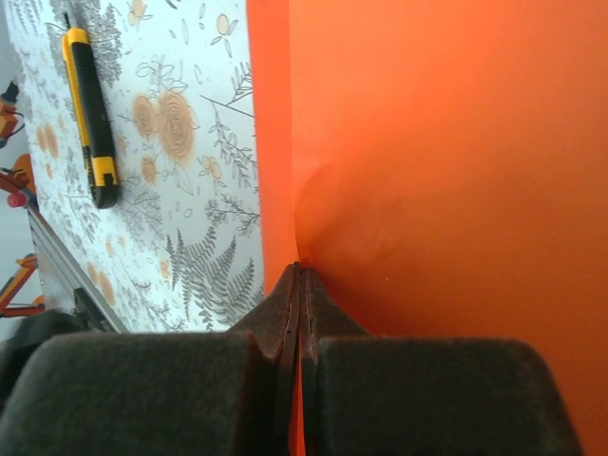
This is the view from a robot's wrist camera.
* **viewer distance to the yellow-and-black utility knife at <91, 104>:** 30 cm.
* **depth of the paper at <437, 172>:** 13 cm.
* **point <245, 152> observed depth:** 20 cm.
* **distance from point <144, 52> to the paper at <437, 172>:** 21 cm.
